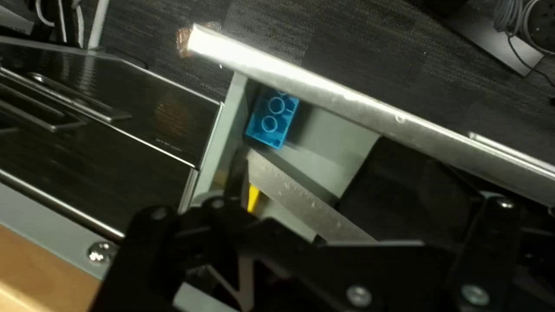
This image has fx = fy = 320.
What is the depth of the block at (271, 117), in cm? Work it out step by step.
Physical span ≈ 3.1 cm
Opposite edges: (253, 110), (290, 125)
Apparent span = √((290 − 253)² + (125 − 110)²) = 40 px
Depth = focal length × physical span / apparent span = 320 × 3.1 / 40 = 24.8 cm
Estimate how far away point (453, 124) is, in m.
1.09
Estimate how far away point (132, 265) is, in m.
0.08
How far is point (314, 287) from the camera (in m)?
0.07
